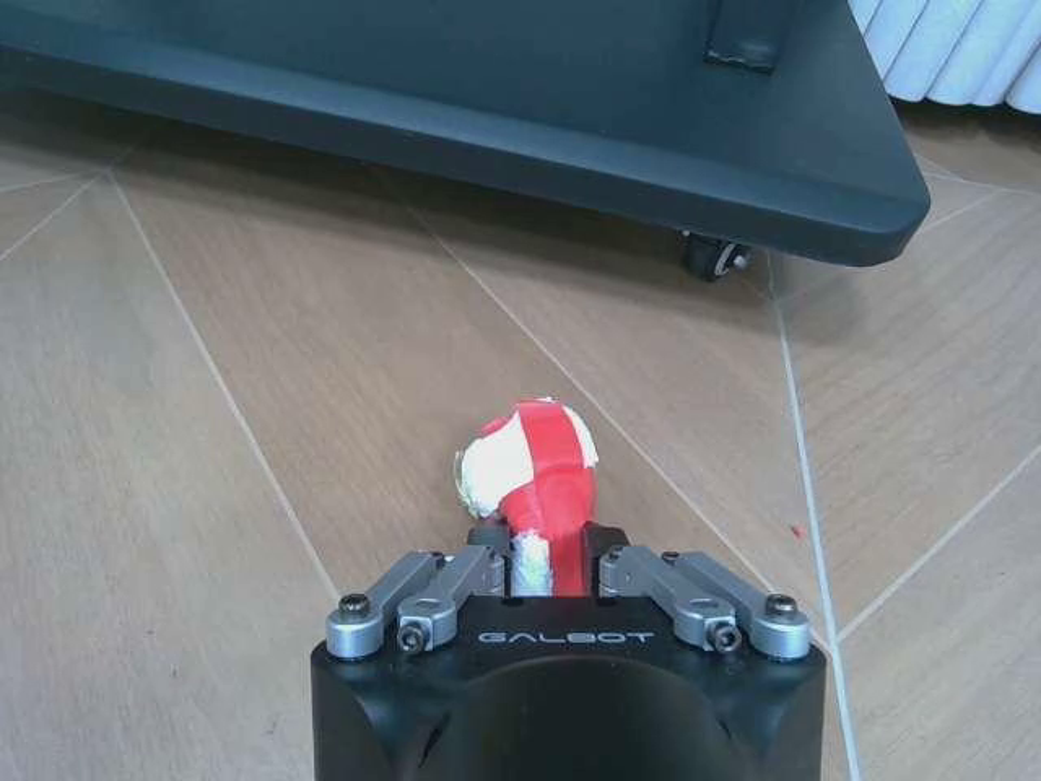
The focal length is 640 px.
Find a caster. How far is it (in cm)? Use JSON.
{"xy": [714, 254], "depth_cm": 34.8}
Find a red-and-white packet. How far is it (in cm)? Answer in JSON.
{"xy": [529, 464], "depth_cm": 20.8}
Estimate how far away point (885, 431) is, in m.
0.31
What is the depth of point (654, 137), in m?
0.29
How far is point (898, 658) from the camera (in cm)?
23.8
